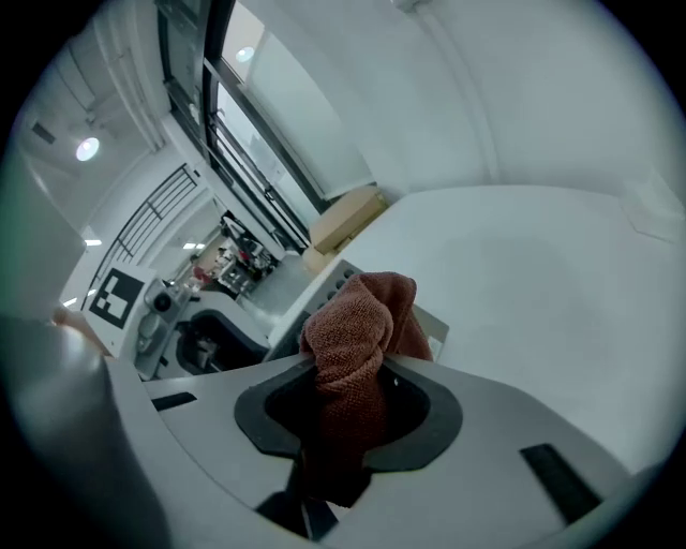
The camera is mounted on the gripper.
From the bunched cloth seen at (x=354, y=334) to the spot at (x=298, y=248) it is two hundred eighty-nine centimetres.
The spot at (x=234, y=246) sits three hundred five centimetres from the camera.
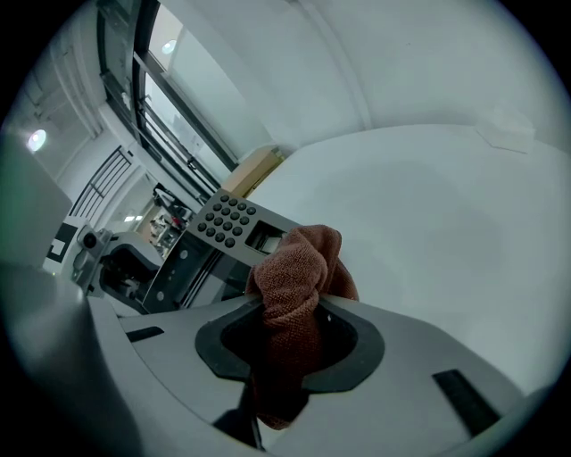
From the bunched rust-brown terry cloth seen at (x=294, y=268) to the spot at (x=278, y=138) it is fifty-nine centimetres.
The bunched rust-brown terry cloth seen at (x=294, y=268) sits nine centimetres from the camera.
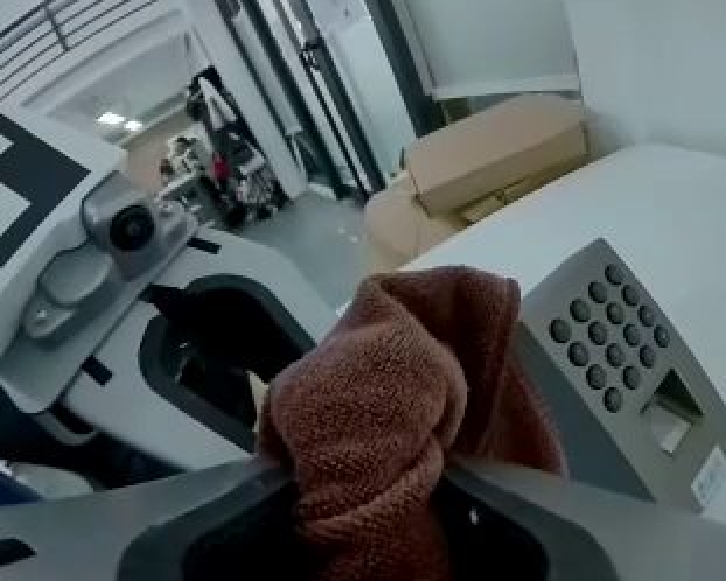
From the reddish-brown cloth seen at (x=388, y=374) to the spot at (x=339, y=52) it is one hundred ninety-eight centimetres.
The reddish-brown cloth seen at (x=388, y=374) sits nine centimetres from the camera.
